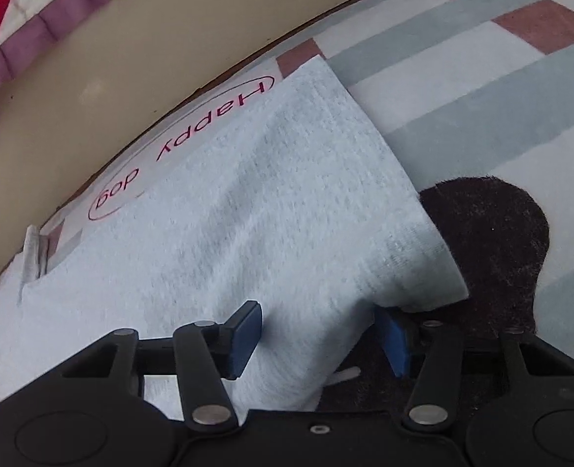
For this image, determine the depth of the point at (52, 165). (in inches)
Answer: 17.5 inches
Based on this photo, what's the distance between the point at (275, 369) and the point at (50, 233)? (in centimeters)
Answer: 48.7 centimeters
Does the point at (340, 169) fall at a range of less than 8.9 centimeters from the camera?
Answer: no
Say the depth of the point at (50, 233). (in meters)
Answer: 0.471 meters
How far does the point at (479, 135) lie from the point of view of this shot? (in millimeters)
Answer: 180 millimeters
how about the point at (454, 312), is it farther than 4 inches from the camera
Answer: yes
